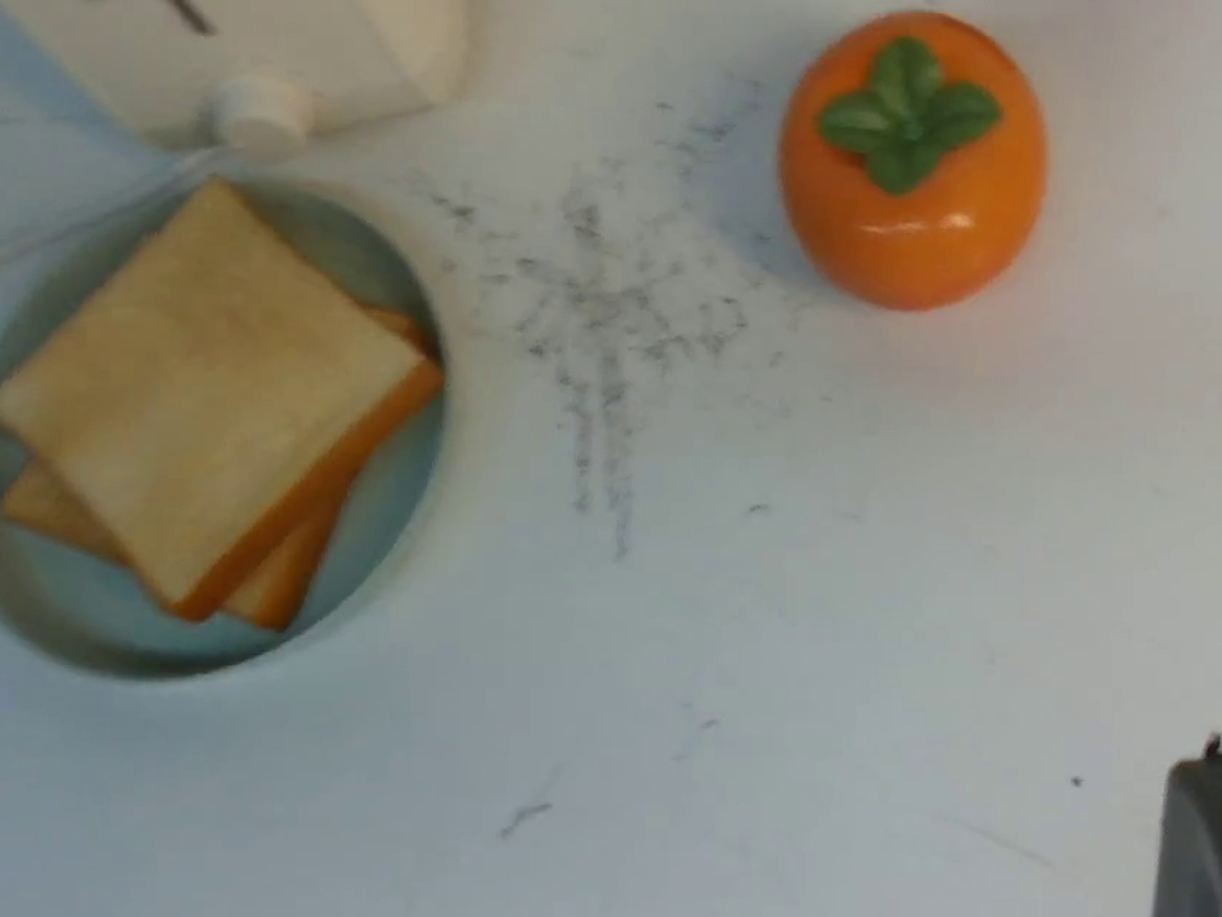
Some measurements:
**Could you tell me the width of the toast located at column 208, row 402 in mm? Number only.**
108

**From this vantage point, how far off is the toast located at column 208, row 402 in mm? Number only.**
434

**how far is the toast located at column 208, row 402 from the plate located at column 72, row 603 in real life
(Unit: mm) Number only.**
92

